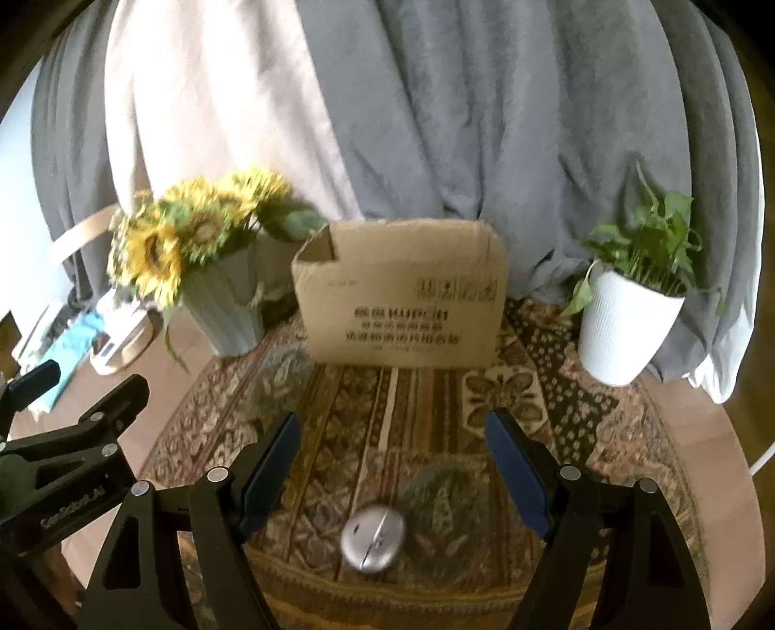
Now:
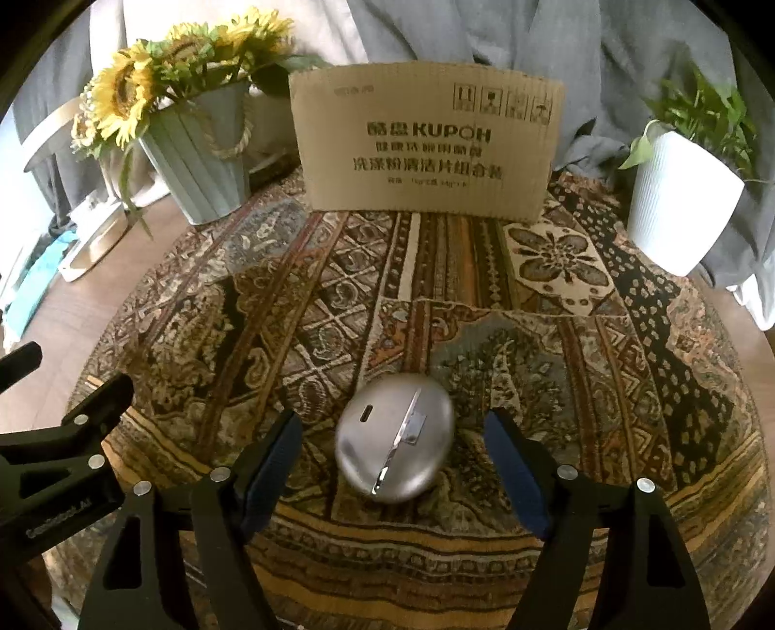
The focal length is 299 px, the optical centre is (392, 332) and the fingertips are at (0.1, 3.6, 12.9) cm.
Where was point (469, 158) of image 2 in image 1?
[432, 332]
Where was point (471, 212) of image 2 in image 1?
[437, 366]
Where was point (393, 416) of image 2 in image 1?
[371, 528]
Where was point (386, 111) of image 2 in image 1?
[368, 299]
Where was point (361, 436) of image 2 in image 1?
[354, 538]
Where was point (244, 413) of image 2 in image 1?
[282, 521]
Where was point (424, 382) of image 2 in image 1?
[388, 512]
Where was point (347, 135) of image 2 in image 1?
[339, 316]
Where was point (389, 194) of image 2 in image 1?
[373, 355]
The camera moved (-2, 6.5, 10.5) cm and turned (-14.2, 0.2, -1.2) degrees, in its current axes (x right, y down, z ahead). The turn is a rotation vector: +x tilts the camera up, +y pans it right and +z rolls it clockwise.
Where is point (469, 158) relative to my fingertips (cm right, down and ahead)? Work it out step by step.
Match in image 1: (432, 332)
Lens distortion: too large to triangulate
Depth by eye ≈ 21.4 cm
Right of the camera ≈ 6.5 cm
Down from the camera ≈ -14.5 cm
Offset = (right, down, depth) − fingertips = (6.5, -14.5, 21.4) − (0.1, 3.6, 12.9) = (6.4, -18.1, 8.5) cm
Between the fingers? no
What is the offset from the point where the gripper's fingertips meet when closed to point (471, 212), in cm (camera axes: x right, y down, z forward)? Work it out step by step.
Match in image 1: (437, 366)
Lens distortion: too large to triangulate
Depth by eye ≈ 25.8 cm
Right of the camera ≈ 7.4 cm
Down from the camera ≈ -11.3 cm
Offset = (right, down, depth) − fingertips = (7.4, -11.3, 25.8) − (0.1, 3.6, 12.9) = (7.3, -14.9, 12.9) cm
Between the fingers? no
